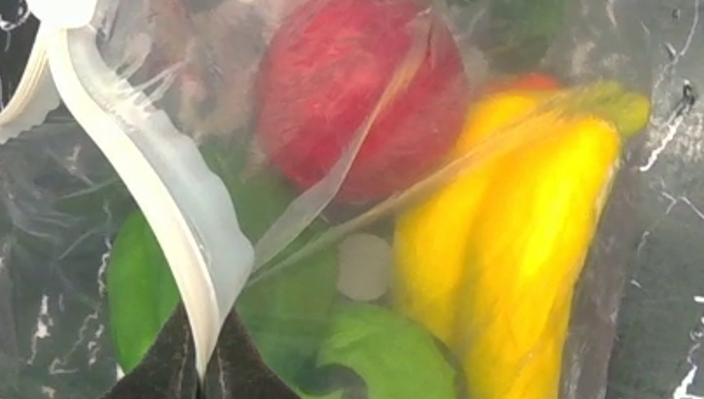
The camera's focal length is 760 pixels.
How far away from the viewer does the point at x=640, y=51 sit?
356 millimeters
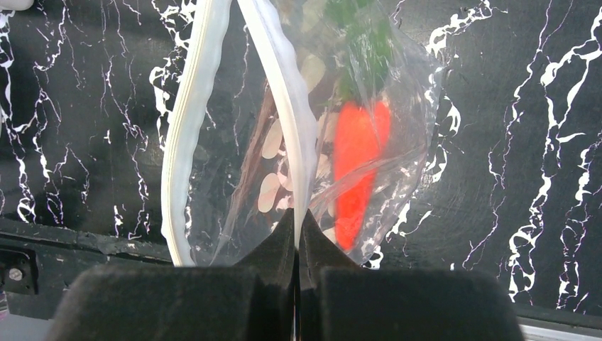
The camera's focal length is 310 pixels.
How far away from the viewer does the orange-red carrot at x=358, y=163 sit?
320 millimeters
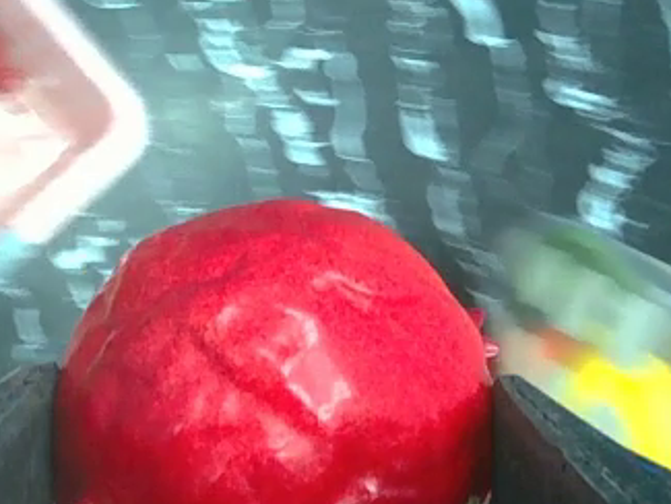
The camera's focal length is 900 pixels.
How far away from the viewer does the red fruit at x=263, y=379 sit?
118 millimeters
